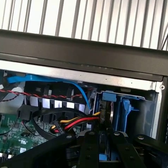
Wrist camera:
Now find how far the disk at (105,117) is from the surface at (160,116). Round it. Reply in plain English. Straight-line distance, the surface at (160,116) to the disk at (105,117): 6 centimetres.
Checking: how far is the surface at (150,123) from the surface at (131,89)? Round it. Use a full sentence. The estimated distance from the surface at (131,89) to the surface at (150,123) is 5 centimetres.
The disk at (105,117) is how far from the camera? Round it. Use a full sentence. Measured from the camera, the disk at (105,117) is 17 centimetres away.
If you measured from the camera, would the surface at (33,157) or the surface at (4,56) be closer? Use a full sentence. Between the surface at (33,157) and the surface at (4,56), the one more in the foreground is the surface at (33,157).
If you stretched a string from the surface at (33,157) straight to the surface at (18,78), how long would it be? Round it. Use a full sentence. The distance from the surface at (33,157) to the surface at (18,78) is 12 centimetres.
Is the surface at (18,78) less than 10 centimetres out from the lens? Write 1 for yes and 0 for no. 0
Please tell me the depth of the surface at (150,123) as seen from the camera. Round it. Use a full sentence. The distance between the lens and the surface at (150,123) is 16 centimetres.
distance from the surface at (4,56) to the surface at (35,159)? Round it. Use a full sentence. The distance separating the surface at (4,56) and the surface at (35,159) is roughly 13 centimetres.
